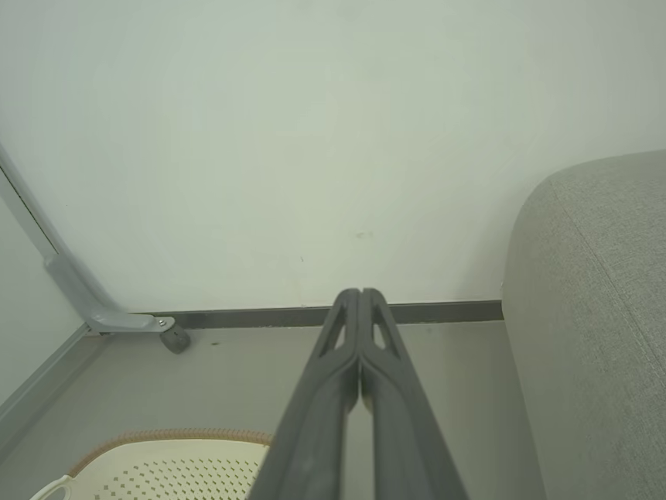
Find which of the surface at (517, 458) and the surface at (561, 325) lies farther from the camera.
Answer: The surface at (517, 458) is further.
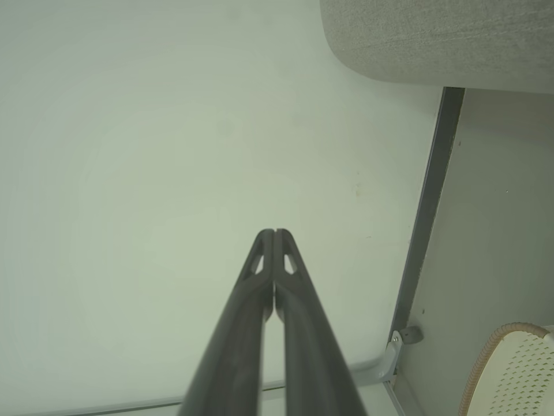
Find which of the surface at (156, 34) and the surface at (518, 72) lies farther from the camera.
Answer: The surface at (156, 34) is further.
